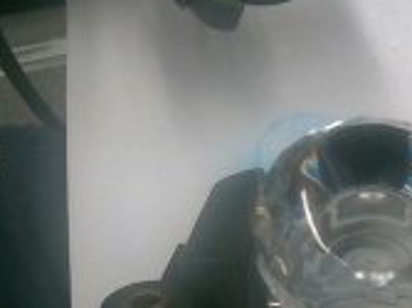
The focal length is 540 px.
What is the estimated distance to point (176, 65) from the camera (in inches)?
11.21

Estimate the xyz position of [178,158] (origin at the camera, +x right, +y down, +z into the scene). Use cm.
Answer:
(-1.1, 0.3, 24.8)

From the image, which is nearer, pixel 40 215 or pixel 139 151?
pixel 139 151

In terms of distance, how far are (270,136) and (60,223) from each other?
0.360 feet

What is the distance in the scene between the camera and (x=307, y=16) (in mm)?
292

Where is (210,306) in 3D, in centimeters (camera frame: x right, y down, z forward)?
(0.1, 2.2, 7.8)

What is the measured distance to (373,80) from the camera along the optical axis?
25.6 cm

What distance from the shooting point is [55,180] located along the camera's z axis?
0.292 m

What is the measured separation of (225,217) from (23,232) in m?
0.206

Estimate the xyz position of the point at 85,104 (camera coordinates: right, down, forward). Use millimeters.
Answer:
(-56, -23, 279)

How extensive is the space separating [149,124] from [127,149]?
16 millimetres

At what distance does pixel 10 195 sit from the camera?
0.292 meters

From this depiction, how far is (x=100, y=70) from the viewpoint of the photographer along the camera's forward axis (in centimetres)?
29.2

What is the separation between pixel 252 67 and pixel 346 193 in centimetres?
18.5

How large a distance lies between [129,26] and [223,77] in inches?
2.66

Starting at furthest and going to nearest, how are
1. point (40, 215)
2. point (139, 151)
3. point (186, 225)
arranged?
point (40, 215) > point (139, 151) > point (186, 225)

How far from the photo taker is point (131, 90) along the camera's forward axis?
0.279 m

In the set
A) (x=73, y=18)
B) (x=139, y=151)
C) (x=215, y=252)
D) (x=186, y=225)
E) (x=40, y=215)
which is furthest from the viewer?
(x=73, y=18)

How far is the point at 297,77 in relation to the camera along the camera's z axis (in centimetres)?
26.5

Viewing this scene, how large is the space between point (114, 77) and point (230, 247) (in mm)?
216

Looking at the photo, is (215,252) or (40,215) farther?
(40,215)

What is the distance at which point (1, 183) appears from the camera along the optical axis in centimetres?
29.8

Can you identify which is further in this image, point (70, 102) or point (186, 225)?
point (70, 102)
